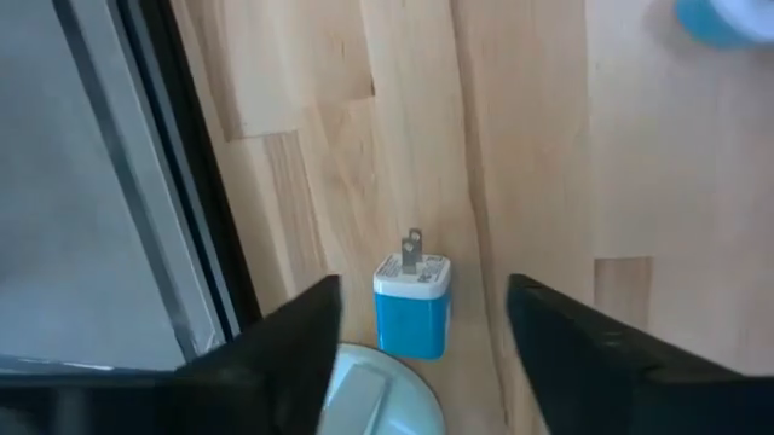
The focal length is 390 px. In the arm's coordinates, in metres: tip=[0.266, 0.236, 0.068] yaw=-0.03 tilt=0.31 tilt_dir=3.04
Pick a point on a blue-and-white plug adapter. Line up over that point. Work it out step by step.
Blue-and-white plug adapter: pixel (413, 277)
Where the gripper would land: (465, 209)
Offset right in the image ≈ -0.017 m
Offset up in the image ≈ -0.025 m
Image right, in the arm's axes = (cos(yaw), sin(yaw)) = (cos(-0.03), sin(-0.03)) = (1.000, -0.030)
Image up, in the arm's axes = (-sin(yaw), cos(yaw)) = (0.030, 1.000)
Move = offset right × image right + offset up × image up = -0.017 × (1.000, -0.030) + (-0.025) × (0.030, 1.000) = (-0.018, -0.024) m
New position = tip + move = (0.266, 0.236) + (-0.018, -0.024) = (0.248, 0.212) m
Distance to move = √((-0.018)² + (-0.024)²) = 0.030 m
Lined up before moving (within 0.02 m)? 0.030 ≥ 0.02, so no
